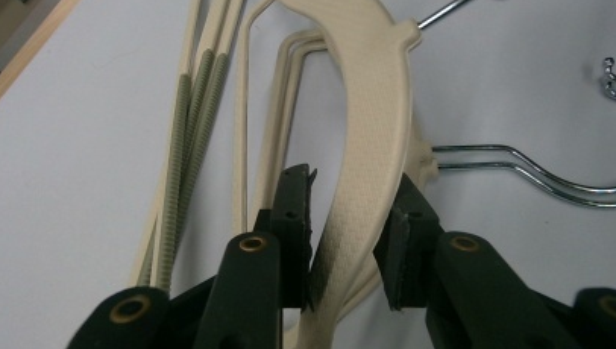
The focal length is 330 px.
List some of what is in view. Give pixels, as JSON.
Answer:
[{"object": "top hanger", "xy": [372, 105]}]

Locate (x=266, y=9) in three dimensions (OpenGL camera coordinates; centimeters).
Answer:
(-2.7, 10.6, -21.1)

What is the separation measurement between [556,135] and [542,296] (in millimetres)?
85

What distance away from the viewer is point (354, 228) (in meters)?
0.075

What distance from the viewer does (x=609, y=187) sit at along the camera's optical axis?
112 millimetres

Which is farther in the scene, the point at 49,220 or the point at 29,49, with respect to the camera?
the point at 29,49

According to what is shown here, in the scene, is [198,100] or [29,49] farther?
[29,49]

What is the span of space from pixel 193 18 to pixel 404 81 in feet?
0.701

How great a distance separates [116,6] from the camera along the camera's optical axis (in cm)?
27.9

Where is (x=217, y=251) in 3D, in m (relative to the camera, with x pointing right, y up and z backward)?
(-0.042, -0.036, -0.153)

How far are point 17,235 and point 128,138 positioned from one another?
0.093 m

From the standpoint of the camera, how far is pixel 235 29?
21.4cm

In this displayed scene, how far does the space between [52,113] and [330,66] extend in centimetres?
21.8

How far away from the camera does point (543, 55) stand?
0.138m

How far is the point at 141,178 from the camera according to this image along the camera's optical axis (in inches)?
7.41

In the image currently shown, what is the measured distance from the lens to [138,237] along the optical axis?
17.2cm

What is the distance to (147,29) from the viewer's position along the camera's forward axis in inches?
9.77
